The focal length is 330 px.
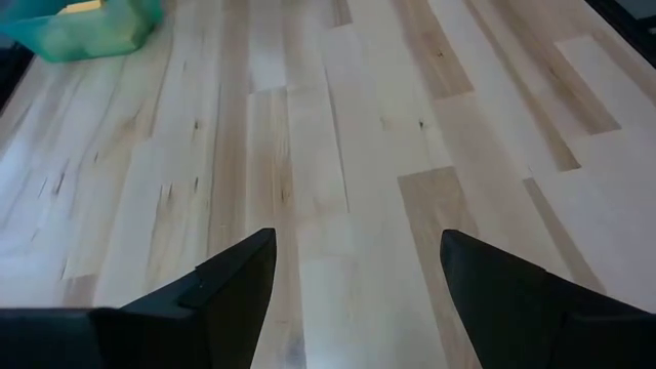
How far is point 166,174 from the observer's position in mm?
327

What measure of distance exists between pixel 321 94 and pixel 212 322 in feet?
1.00

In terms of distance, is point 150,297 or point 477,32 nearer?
point 150,297

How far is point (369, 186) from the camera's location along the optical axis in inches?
10.76

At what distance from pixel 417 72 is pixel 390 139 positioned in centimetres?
8.8

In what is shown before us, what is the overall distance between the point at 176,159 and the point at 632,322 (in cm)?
35.3

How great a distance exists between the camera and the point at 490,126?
0.28 meters

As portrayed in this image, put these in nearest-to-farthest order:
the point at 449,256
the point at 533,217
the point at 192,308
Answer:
1. the point at 192,308
2. the point at 449,256
3. the point at 533,217

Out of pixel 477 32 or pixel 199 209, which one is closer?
pixel 199 209

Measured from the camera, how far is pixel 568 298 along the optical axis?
2.43 inches

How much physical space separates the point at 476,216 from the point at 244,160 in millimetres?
208

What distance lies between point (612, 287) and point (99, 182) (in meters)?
0.44

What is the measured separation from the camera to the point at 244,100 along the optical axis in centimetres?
36.1

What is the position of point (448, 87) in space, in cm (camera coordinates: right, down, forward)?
(11.1, -9.4, 31.1)

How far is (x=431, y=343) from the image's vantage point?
0.20 meters

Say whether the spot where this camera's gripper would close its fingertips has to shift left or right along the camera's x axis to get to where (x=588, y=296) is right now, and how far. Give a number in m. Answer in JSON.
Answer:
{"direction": "right", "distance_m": 0.040}

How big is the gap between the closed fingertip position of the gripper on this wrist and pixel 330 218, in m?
0.16

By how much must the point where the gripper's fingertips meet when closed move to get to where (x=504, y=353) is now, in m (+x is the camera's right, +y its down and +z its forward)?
(0.029, 0.018, -0.035)

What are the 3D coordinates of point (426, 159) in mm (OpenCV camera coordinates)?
(80, -24, 275)

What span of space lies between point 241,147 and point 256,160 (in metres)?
0.03

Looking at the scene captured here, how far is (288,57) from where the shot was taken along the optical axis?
38.4cm

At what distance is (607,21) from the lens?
0.31 metres

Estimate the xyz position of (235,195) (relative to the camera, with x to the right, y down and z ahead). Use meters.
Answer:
(-0.085, 0.007, 0.297)

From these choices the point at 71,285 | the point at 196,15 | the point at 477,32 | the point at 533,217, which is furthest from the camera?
the point at 196,15

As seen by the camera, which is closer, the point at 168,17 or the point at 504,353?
the point at 504,353

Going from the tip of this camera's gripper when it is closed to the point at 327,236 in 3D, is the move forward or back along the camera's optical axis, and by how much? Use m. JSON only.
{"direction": "forward", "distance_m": 0.148}

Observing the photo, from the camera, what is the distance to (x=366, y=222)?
0.843 feet
